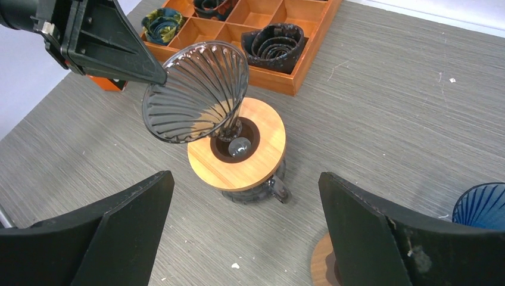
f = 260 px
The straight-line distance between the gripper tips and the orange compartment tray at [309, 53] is 345 mm.
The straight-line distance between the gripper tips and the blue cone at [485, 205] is 276 mm.
